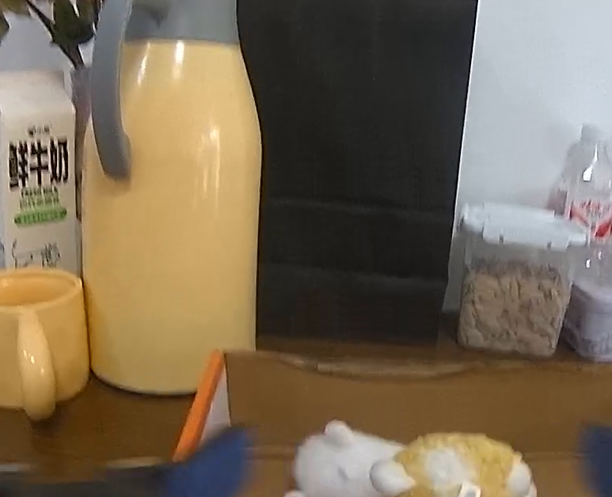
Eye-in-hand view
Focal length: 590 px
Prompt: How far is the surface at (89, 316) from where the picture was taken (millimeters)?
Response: 433 millimeters

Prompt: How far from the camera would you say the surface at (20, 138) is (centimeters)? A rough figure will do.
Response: 47 centimeters

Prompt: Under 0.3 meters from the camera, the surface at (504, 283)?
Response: nope

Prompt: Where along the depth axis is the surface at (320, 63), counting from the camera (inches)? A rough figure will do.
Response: 20 inches

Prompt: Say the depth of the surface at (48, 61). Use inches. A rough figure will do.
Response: 25 inches

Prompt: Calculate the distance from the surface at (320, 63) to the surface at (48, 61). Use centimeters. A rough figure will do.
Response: 35 centimeters

